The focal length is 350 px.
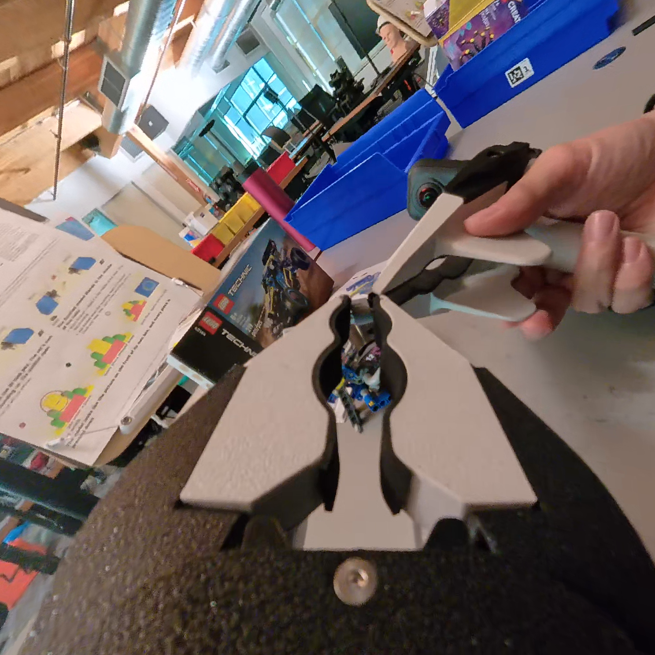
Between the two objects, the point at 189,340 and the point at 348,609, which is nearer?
the point at 348,609

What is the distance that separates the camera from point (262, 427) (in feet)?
0.262

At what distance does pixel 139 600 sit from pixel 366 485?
0.234 m

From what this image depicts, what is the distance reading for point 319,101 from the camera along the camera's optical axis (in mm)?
3837

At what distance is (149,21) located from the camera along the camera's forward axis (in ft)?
13.632

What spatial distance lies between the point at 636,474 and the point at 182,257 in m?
0.631

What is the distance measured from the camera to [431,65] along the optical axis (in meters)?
1.126

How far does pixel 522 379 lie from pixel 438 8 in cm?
72.7

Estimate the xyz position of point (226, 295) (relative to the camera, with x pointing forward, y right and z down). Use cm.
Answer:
(43.6, -11.7, -3.7)

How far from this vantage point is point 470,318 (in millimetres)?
300

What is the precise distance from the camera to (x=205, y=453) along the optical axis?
0.074m

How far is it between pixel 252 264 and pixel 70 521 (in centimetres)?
138.4

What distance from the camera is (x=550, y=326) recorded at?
6.21 inches

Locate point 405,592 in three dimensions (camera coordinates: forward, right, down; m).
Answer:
(0.047, 0.011, 0.037)

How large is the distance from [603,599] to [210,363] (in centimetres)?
39.0

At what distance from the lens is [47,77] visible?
5.015 m

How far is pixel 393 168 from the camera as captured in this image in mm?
528

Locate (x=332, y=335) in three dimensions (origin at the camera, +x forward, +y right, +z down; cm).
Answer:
(11.0, 0.2, 0.3)
